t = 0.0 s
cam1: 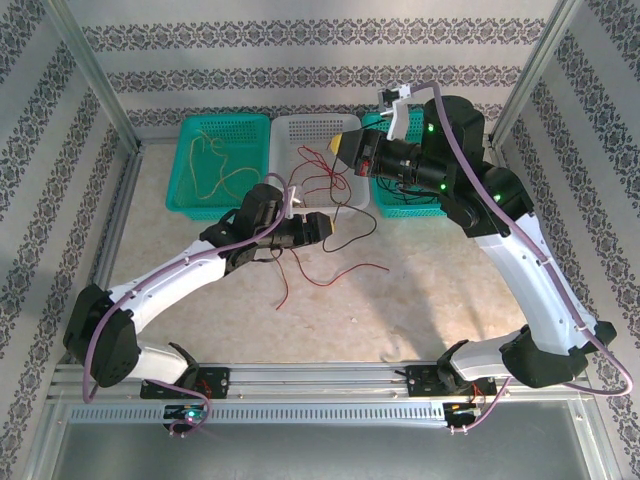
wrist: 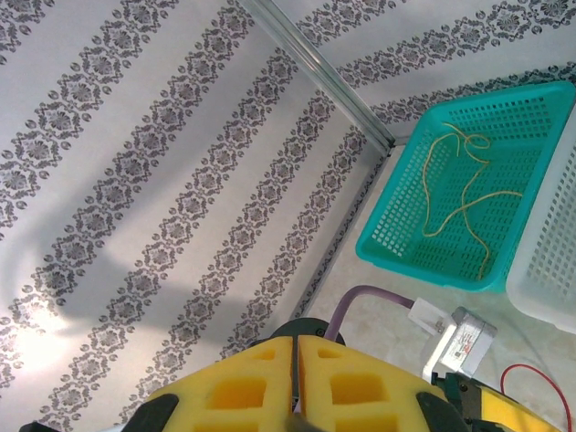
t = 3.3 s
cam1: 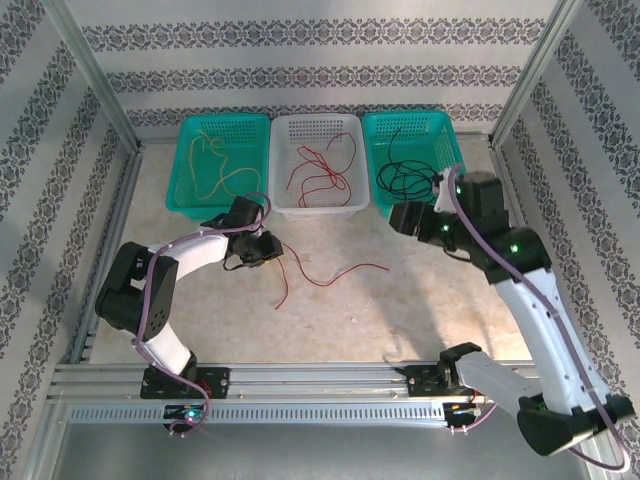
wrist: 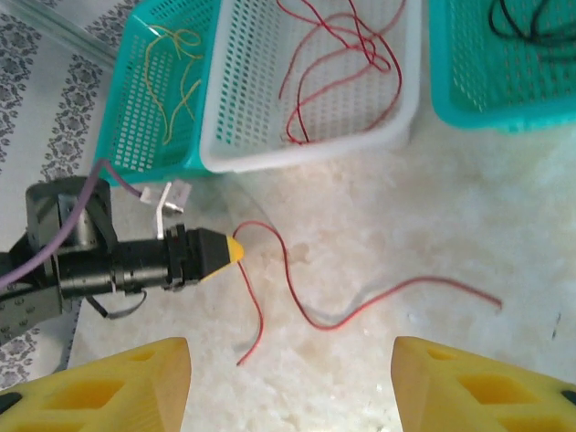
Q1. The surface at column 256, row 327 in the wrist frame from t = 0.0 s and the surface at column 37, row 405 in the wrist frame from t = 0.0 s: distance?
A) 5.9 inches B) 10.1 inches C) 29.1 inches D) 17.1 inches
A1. D) 17.1 inches

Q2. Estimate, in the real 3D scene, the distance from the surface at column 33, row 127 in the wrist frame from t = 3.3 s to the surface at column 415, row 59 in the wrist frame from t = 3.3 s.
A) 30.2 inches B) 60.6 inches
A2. A) 30.2 inches

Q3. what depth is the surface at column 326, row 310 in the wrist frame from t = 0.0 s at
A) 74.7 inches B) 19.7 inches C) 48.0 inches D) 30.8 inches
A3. D) 30.8 inches

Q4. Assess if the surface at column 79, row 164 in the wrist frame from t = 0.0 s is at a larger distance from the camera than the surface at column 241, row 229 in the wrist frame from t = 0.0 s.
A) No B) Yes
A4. A) No

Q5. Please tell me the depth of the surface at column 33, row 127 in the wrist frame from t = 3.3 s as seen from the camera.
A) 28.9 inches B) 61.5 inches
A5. A) 28.9 inches

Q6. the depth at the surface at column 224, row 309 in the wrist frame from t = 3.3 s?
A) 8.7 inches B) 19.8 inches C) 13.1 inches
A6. B) 19.8 inches

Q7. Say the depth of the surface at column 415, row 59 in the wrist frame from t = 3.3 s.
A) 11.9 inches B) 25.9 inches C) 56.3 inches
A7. A) 11.9 inches

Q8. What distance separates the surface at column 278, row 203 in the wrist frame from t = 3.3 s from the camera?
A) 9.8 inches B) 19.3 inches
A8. B) 19.3 inches

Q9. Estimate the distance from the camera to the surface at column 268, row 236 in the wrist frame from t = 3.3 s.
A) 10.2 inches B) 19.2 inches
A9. B) 19.2 inches

